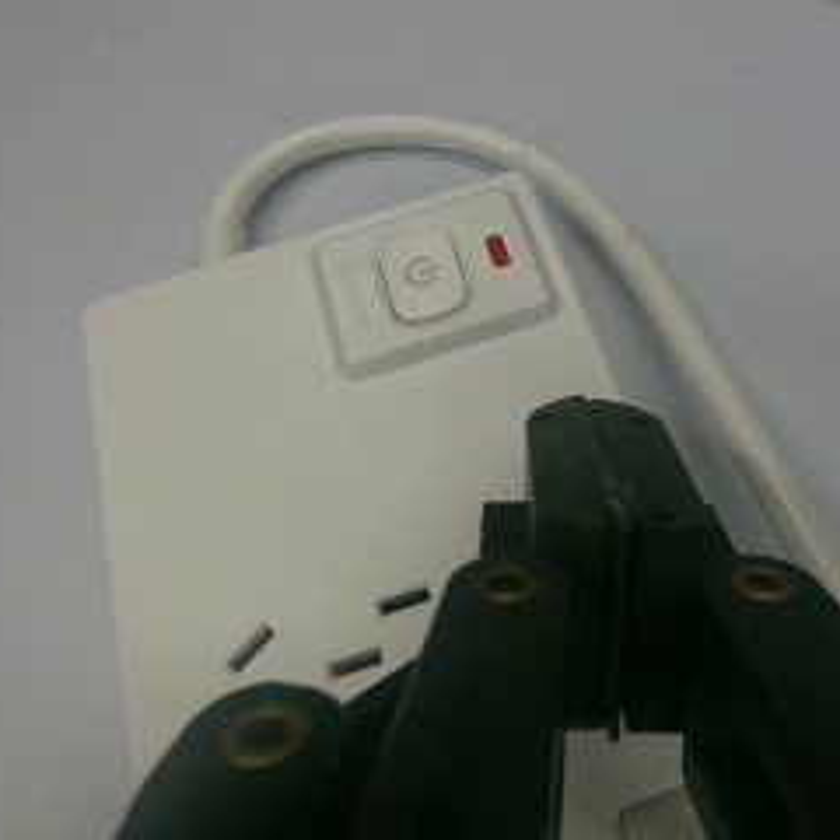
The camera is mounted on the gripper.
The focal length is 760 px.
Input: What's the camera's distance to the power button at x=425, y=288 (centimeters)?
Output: It's about 12.9 centimeters away.
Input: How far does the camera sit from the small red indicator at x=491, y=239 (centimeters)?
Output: Roughly 13.2 centimeters from the viewpoint.
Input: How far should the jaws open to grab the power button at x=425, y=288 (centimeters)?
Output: Roughly 1.3 centimeters.
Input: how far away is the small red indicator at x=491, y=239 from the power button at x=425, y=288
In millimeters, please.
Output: It comes to 15 millimeters.
